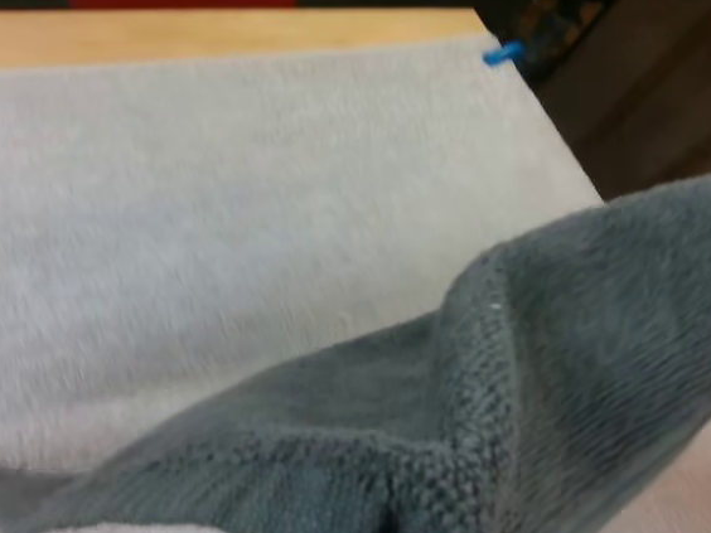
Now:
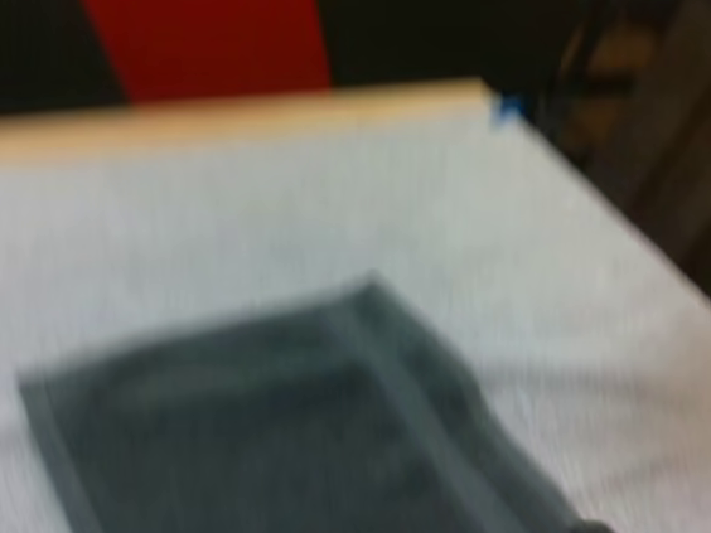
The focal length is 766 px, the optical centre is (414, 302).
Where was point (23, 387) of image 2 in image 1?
out of view
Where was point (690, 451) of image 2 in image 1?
[669, 518]
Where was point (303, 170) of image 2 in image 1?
[261, 145]
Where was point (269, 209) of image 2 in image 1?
[218, 202]
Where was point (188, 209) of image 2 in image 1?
[116, 200]
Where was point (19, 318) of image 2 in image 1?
out of view
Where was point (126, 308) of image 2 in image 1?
[36, 347]
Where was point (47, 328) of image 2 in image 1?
out of view
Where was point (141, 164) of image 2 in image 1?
[54, 130]
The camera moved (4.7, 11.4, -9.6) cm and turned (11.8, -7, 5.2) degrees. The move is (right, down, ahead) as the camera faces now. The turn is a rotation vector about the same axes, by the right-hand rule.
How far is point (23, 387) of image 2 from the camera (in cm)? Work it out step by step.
In image 1: out of view, so can't triangulate
Estimated depth ≈ 43.5 cm
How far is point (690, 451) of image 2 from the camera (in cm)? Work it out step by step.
In image 1: (669, 518)
Lens distortion: small
Corrected for the turn = (669, 518) rotated by (-11.8, 7, -5.2) degrees = (835, 686)
Parallax in y = 686 - 451 = 235 px
Pixels from centre = 686 - 302 = 384 px
Depth = (focal length · move down - pixels from centre · move ahead) / parallax = (766 · 11.4 - 384 · (-9.6)) / 235 = (8732.4 - (-3686.4)) / 235 = 12418.8 / 235 = 52.8 cm
